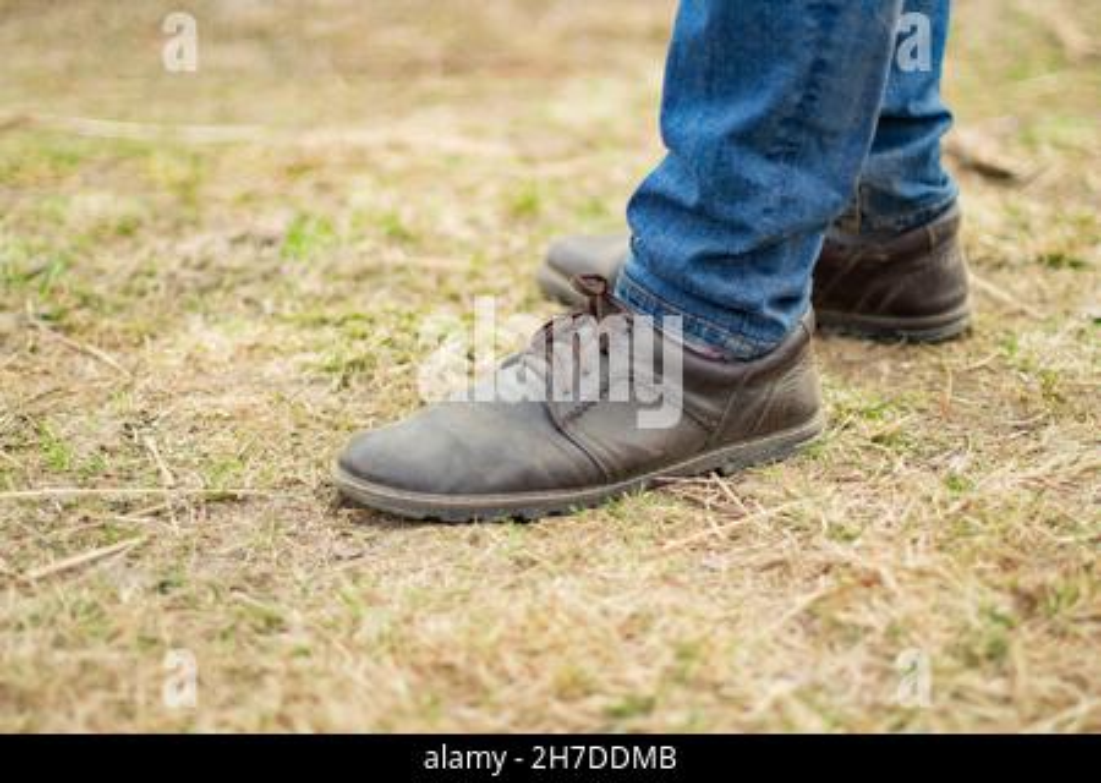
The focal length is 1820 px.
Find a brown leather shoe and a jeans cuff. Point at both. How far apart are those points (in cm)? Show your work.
Brown leather shoe: at (585, 429), depth: about 105.2 cm
Jeans cuff: at (691, 316), depth: about 104.4 cm
Gap across the image: about 8.8 cm
Depth gap = 105.2 - 104.4 = 0.8 cm
Straight-line distance = sqrt(gap across the image^2 + depth gap^2) = sqrt(8.8^2 + 0.8^2) = 8.8 cm
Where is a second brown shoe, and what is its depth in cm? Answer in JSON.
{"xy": [845, 280], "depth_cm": 128.1}
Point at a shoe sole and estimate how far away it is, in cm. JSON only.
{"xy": [568, 497], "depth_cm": 105.0}
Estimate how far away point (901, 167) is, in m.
1.227
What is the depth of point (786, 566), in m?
0.998
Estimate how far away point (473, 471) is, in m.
1.032
